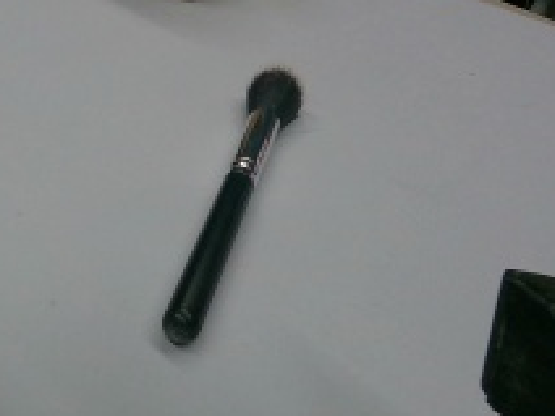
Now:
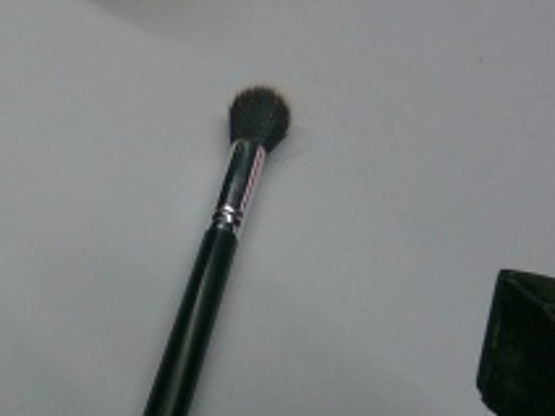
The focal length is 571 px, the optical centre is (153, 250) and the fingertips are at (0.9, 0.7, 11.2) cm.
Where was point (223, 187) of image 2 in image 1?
[241, 147]
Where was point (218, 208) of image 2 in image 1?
[236, 159]
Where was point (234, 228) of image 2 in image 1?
[250, 175]
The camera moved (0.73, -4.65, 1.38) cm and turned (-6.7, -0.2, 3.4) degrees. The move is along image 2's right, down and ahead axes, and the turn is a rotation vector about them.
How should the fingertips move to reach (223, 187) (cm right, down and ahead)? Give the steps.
Match in image 1: (241, 147)
Lens distortion: small
Without the rotation = (241, 147) rotated by (6.7, 0.2, -3.4) degrees = (237, 71)
Parallax in y = 71 - 187 = -116 px
Pixels from centre = 71 - 250 = -179 px
Depth = (focal length * move down - pixels from centre * move ahead) / parallax = (571 * (-4.65) - (-179) * 1.38) / (-116) = (-2655.15 - (-247.02)) / (-116) = -2408.13 / (-116) = 20.8 cm
Right of the camera = (x - centre x) * depth / focal length = (223 - 153) * 20.8 / 571 = 2.5 cm
Down from the camera = (y - centre y) * depth / focal length = (187 - 250) * 20.8 / 571 = -2.3 cm
Offset = (right, down, depth) - fingertips = (2.5, -2.3, 20.8) - (0.9, 0.7, 11.2) = (1.6, -3.0, 9.6) cm
Between the fingers? no
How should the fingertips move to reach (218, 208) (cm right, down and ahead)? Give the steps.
Match in image 1: (236, 159)
Lens distortion: small
Without the rotation = (236, 159) rotated by (6.7, 0.2, -3.4) degrees = (233, 84)
Parallax in y = 84 - 208 = -124 px
Pixels from centre = 84 - 250 = -166 px
Depth = (focal length * move down - pixels from centre * move ahead) / parallax = (571 * (-4.65) - (-166) * 1.38) / (-124) = (-2655.15 - (-229.08)) / (-124) = -2426.07 / (-124) = 19.6 cm
Right of the camera = (x - centre x) * depth / focal length = (218 - 153) * 19.6 / 571 = 2.2 cm
Down from the camera = (y - centre y) * depth / focal length = (208 - 250) * 19.6 / 571 = -1.4 cm
Offset = (right, down, depth) - fingertips = (2.2, -1.4, 19.6) - (0.9, 0.7, 11.2) = (1.3, -2.1, 8.4) cm
Between the fingers? no
